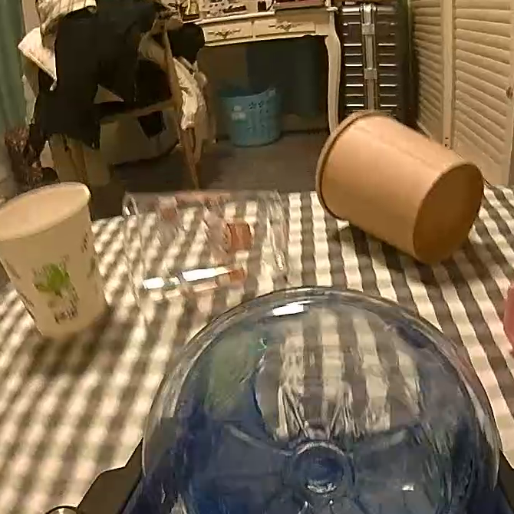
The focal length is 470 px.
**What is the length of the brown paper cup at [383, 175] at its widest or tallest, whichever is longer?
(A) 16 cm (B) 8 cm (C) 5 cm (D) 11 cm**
(D)

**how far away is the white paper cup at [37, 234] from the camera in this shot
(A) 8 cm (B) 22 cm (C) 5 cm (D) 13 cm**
(B)

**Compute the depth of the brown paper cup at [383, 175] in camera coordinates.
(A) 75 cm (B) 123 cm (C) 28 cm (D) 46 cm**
(C)

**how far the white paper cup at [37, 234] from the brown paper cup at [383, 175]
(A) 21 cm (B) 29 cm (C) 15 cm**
(A)

